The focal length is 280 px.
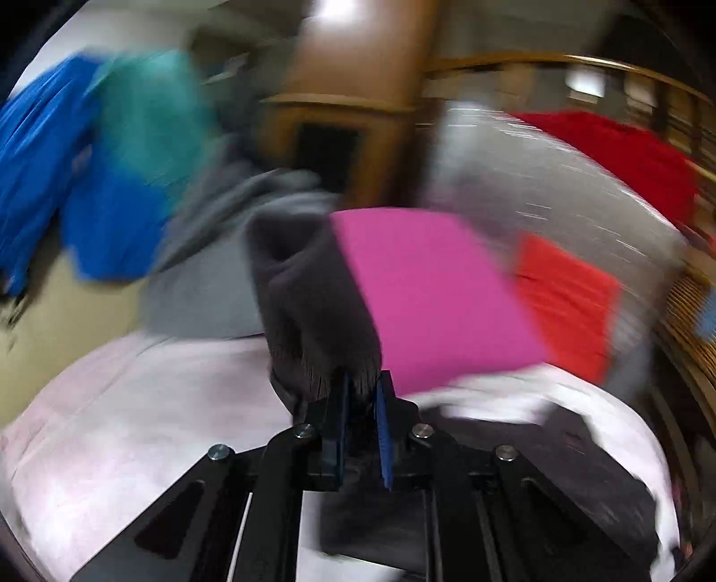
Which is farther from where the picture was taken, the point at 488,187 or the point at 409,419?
the point at 488,187

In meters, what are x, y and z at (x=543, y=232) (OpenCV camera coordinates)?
(0.590, -0.236, 0.703)

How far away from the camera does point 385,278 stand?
367 mm

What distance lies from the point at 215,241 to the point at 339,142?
1.522 ft

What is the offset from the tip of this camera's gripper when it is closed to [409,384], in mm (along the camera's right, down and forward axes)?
(63, 59, 188)

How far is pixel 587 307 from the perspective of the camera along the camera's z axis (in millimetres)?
604

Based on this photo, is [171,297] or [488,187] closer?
[171,297]

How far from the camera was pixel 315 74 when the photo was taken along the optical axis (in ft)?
1.92

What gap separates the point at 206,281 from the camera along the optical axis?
38.1cm

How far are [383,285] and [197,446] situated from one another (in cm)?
30.6

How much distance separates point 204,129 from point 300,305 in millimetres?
534

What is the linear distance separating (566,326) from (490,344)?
0.47 meters

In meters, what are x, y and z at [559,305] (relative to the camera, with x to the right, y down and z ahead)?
(0.572, -0.004, 0.624)

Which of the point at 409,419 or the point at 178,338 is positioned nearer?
the point at 409,419

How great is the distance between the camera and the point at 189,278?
14.69 inches

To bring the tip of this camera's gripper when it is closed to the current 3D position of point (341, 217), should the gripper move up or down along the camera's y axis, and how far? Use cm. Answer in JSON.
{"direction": "up", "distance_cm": 17.9}

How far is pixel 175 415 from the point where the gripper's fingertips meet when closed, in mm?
274

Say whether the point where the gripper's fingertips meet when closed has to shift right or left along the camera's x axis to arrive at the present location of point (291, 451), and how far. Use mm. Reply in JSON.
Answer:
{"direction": "left", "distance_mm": 18}

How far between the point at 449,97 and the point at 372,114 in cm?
28.9

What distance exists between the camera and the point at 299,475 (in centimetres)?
6.6

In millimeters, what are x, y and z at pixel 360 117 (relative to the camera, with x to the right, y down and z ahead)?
(7, -501, 603)

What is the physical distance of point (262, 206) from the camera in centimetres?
47.2

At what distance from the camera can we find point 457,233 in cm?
46.6

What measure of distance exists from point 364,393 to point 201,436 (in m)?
0.25

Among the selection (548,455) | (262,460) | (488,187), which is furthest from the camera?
(488,187)

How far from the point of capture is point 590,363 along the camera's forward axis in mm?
561

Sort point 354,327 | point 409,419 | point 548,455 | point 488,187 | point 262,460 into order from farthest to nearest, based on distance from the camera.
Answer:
point 488,187
point 548,455
point 354,327
point 409,419
point 262,460
